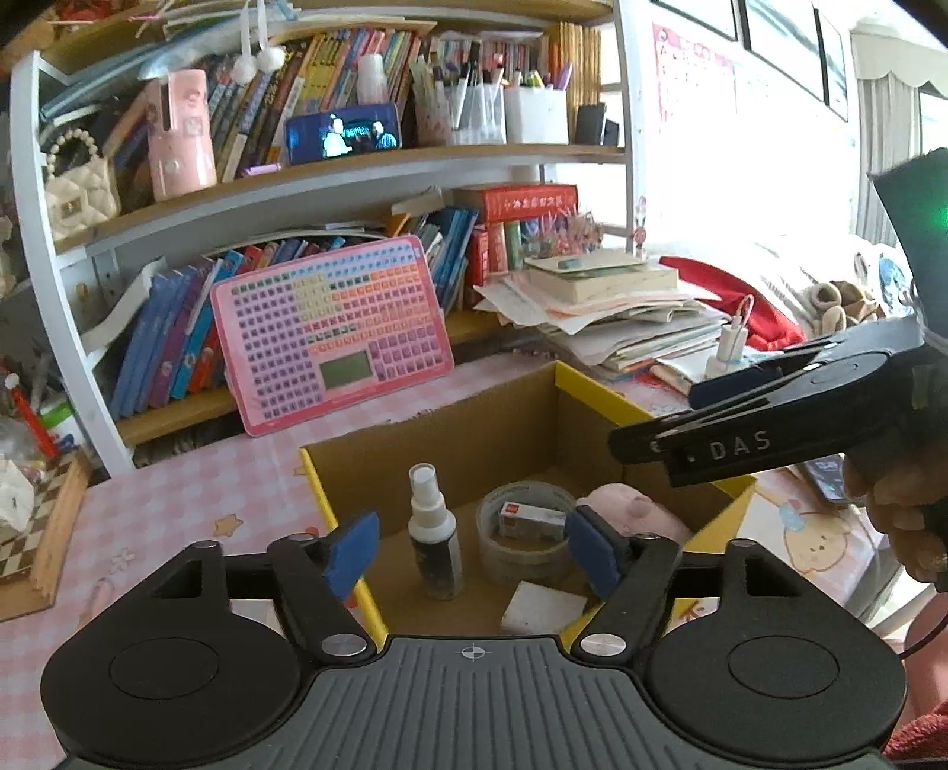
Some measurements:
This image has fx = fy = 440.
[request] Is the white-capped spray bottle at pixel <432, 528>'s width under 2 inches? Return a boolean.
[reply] True
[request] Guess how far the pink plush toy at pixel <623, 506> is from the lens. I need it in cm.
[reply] 25 centimeters or so.
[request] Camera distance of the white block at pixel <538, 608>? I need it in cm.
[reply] It's roughly 28 centimeters from the lens.
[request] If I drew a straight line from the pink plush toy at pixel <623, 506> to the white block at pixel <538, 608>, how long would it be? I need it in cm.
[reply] I get 9 centimeters.
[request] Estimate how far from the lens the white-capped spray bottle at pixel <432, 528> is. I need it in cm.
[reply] The white-capped spray bottle at pixel <432, 528> sits about 28 centimeters away.
